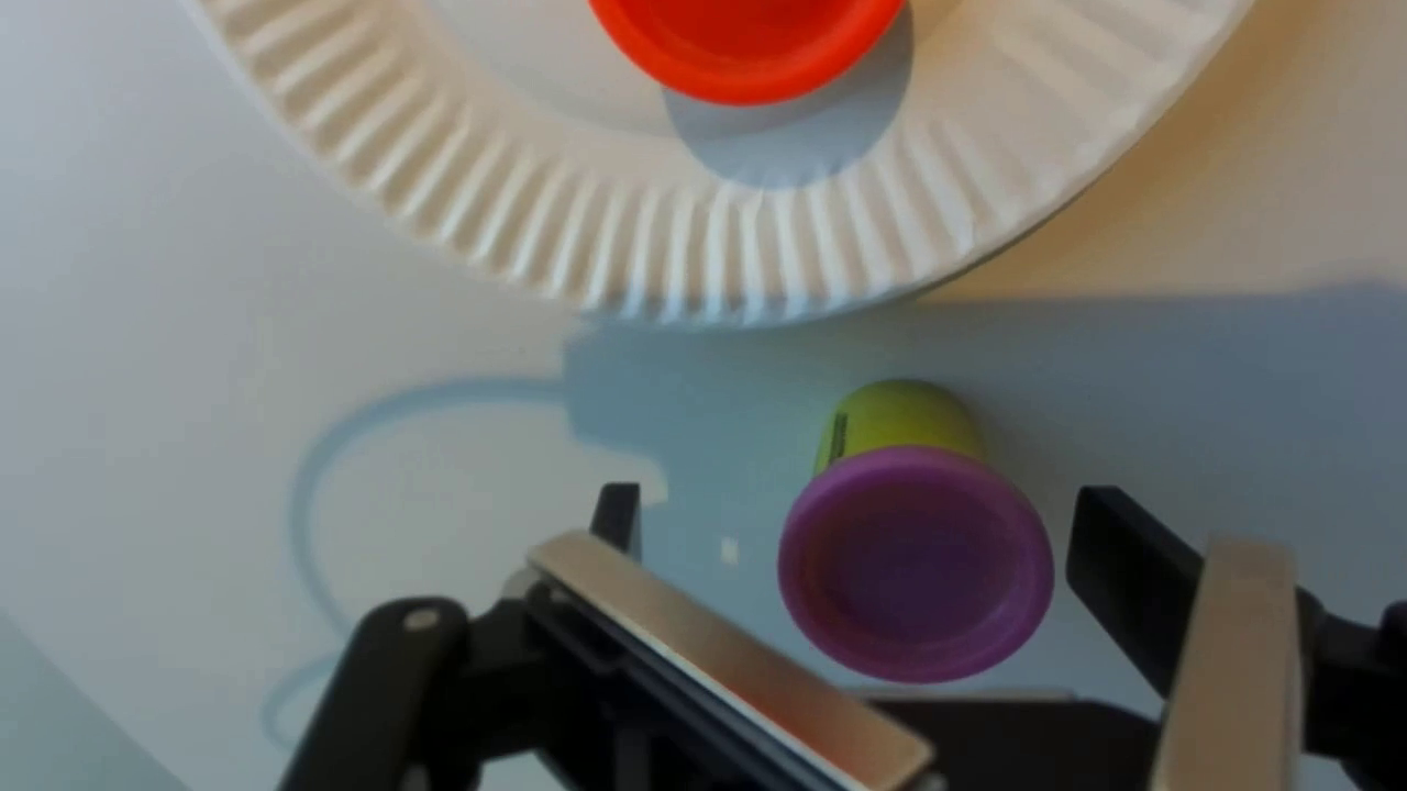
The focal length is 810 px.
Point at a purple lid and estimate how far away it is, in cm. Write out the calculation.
Location: (915, 565)
Endpoints: (778, 564), (1052, 564)
Apparent size = 1052 - 778 = 274 px
Real size ≈ 5.1 cm
Depth = focal length × real size / apparent size = 810 × 5.1 / 274 = 15.1 cm
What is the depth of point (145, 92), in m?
0.198
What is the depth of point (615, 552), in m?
0.118
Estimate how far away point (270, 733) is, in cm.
29.2
